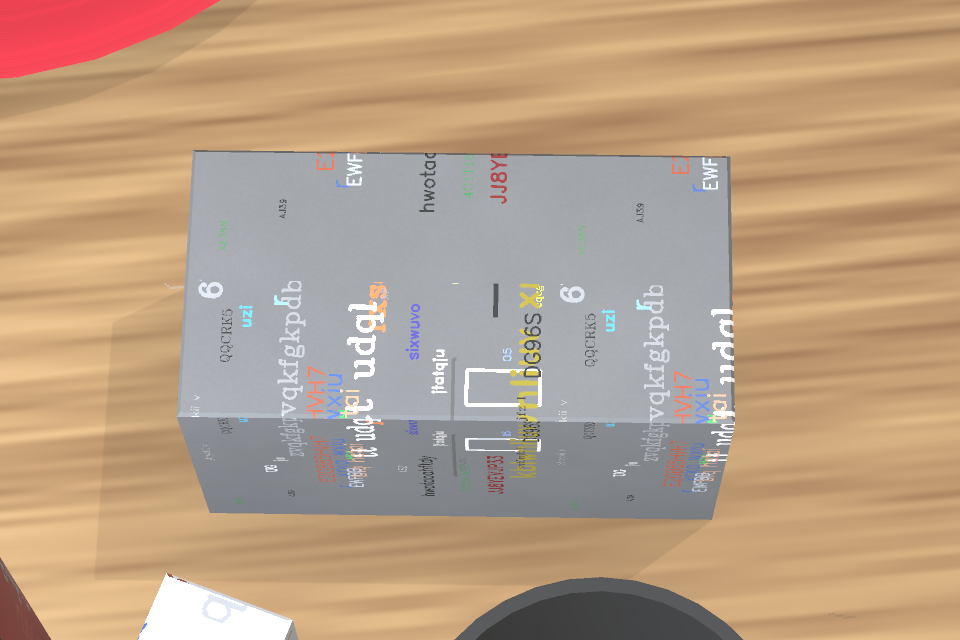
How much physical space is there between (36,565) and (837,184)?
222 mm

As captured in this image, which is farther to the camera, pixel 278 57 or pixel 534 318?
pixel 278 57

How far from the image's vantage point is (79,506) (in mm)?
659

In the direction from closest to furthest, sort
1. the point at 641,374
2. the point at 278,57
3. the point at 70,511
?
the point at 641,374
the point at 70,511
the point at 278,57

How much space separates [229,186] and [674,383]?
110mm

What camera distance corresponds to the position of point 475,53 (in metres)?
0.70

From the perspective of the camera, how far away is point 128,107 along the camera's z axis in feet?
2.29

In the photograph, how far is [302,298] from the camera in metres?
0.60

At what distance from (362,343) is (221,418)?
0.04m

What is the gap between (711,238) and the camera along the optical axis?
604 mm

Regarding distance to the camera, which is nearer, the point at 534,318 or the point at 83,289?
the point at 534,318

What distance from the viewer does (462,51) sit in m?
0.70

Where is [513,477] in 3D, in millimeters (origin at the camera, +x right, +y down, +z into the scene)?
(8, 36, 627)

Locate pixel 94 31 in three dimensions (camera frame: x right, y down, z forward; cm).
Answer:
(-9.8, -7.3, 68.7)

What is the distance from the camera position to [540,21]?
0.71 metres

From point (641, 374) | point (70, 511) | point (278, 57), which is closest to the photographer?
point (641, 374)

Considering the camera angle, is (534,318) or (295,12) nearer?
(534,318)

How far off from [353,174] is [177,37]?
0.11 m

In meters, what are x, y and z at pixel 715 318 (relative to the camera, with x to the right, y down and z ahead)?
(0.052, 0.000, 0.597)

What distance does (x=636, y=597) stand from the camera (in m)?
0.56

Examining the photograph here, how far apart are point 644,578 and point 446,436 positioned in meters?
0.08

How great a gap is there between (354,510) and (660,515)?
74mm

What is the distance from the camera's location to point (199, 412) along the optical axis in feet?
1.94
